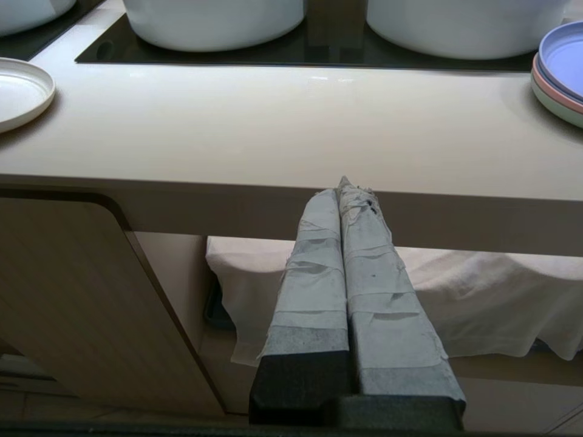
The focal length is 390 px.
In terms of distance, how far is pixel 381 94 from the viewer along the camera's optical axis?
52.7 centimetres

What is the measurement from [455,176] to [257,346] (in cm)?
55.7

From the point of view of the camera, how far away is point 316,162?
0.431 metres

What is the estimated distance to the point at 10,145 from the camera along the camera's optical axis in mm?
481

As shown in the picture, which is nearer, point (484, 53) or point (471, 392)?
point (484, 53)

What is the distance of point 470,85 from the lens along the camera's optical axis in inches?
21.05

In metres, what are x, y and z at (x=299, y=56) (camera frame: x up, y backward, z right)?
(0.255, -0.614, 0.014)

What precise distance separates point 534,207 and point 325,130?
24.3cm

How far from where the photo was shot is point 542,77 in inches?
18.31

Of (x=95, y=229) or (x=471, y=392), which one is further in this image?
(x=471, y=392)

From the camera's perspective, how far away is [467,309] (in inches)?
27.01

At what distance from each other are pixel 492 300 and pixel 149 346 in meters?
0.645

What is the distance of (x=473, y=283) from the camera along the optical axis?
657 mm

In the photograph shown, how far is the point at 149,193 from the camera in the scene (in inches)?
17.35

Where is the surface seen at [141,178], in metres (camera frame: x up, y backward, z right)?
(0.043, -0.426, -0.161)

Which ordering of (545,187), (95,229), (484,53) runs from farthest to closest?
(484,53)
(95,229)
(545,187)

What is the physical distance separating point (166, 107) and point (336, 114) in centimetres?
22.6

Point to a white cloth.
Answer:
[462, 286]
